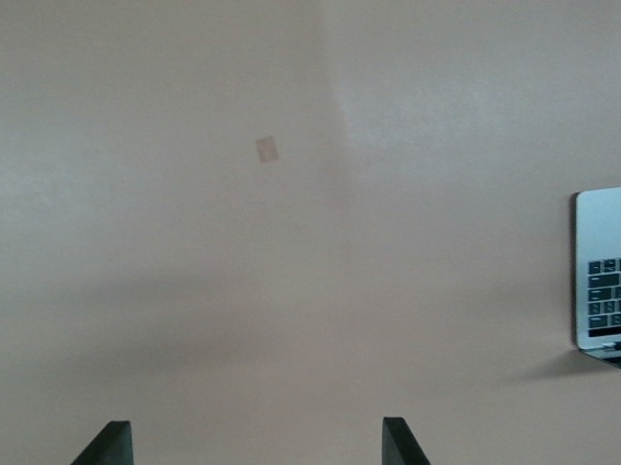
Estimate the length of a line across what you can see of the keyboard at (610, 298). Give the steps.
Real size ≈ 10.0 cm
Opposite edges: (610, 259), (610, 334)
Apparent size = 334 - 259 = 75 px
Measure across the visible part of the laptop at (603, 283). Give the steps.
Real size ≈ 22.1 cm
Opposite edges: (603, 189), (603, 360)
Apparent size = 360 - 189 = 171 px
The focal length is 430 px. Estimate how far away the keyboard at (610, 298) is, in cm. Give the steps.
Distance from the camera = focal length · real size / apparent size = 430 · 10.0 / 75 = 57.3 cm
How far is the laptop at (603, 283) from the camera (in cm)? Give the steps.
Distance from the camera = focal length · real size / apparent size = 430 · 22.1 / 171 = 55.6 cm
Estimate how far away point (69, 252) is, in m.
0.56
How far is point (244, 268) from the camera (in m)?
0.56
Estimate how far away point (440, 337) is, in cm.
56.9
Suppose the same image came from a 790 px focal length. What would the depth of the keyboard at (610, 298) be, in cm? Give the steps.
Distance from the camera = focal length · real size / apparent size = 790 · 10.0 / 75 = 105.3 cm
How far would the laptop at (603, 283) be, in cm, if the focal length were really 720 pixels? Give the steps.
Distance from the camera = focal length · real size / apparent size = 720 · 22.1 / 171 = 93.1 cm
